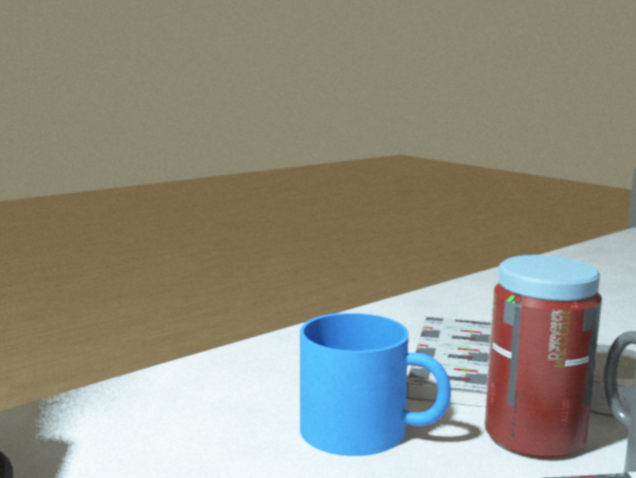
Between the spot at (396, 364) and the spot at (439, 314), the object deeper in the scene is the spot at (439, 314).
The distance from the camera to the mug at (359, 384) comes out to 556 millimeters.
The distance from the camera to the jar at (542, 355) is 543 millimeters.
The spot at (620, 449) has a depth from the camera of 581 millimeters.
